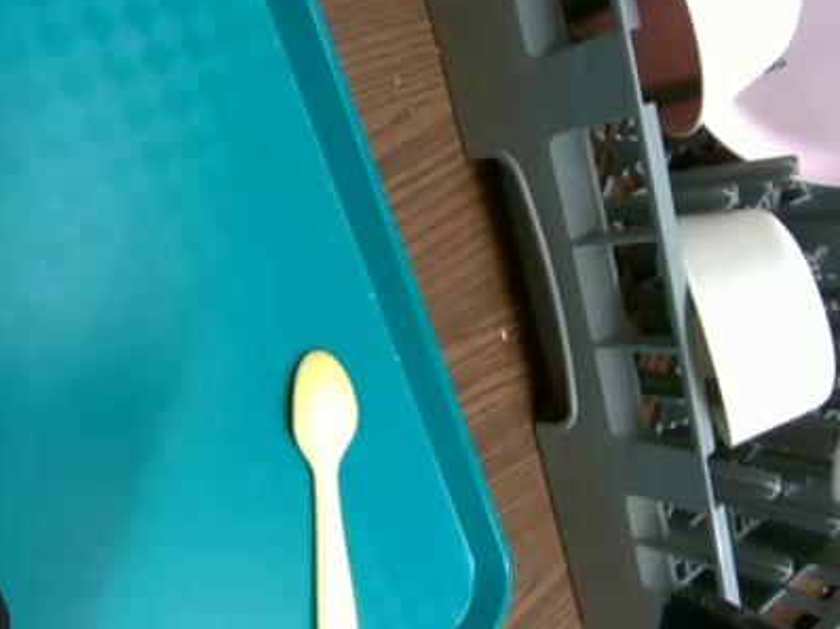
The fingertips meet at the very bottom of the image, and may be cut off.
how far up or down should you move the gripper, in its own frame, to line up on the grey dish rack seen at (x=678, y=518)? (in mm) down: 153 millimetres
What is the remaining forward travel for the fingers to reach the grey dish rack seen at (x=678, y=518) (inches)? 8.5 inches
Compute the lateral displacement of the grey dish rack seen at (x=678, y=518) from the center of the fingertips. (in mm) right: 178 millimetres
